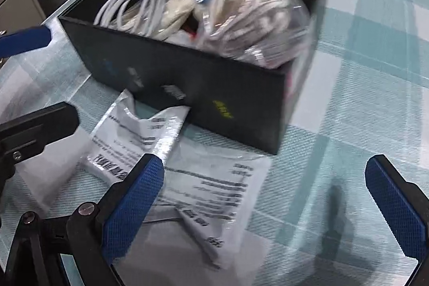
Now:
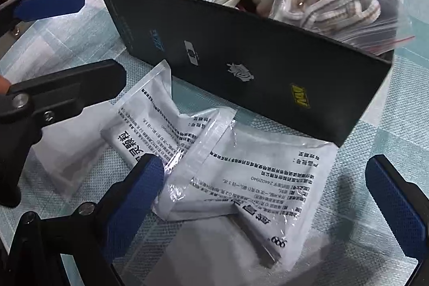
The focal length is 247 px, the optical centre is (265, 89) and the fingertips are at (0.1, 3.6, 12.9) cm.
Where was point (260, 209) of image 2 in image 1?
[200, 214]
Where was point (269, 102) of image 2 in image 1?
[207, 117]
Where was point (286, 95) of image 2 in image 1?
[214, 110]
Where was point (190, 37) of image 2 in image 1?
[131, 63]
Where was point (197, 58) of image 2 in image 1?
[140, 81]
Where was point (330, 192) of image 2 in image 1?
[266, 198]
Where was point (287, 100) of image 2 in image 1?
[217, 114]
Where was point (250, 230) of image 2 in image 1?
[192, 232]
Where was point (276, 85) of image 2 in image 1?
[204, 101]
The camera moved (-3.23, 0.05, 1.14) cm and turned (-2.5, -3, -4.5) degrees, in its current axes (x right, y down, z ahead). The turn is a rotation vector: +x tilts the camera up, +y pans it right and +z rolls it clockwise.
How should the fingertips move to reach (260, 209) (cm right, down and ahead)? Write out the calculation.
Same point in image 1: (200, 214)
Lens distortion: too large to triangulate
Estimated depth ≈ 11.2 cm
Right of the camera ≈ -0.3 cm
Down from the camera ≈ 6.0 cm
From the fingertips = (right, down, depth) - fingertips = (-0.3, 6.0, 11.2) - (0.1, 3.6, 12.9) = (-0.4, 2.4, -1.7) cm
Between the fingers? no
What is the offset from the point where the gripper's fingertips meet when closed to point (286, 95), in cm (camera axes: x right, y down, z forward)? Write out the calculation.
Same point in image 1: (214, 110)
Lens distortion: small
With the camera's turn undone = (214, 110) rotated by (2.5, 3, 4.5) degrees = (226, 96)
Disparity in x = 226 - 286 = -60 px
Pixels from centre = 226 - 265 = -39 px
Depth = (focal length * move right - pixels from centre * move ahead) / disparity = (247 * (-3.23) - (-39) * 1.14) / (-60) = (-797.81 - (-44.46)) / (-60) = -753.35 / (-60) = 12.6 cm
Right of the camera = (x - centre x) * depth / focal length = (286 - 265) * 12.6 / 247 = 1.1 cm
Down from the camera = (y - centre y) * depth / focal length = (95 - 89) * 12.6 / 247 = 0.3 cm
From the fingertips = (right, down, depth) - fingertips = (1.1, 0.3, 12.6) - (0.1, 3.6, 12.9) = (1.0, -3.3, -0.3) cm
Between the fingers? no
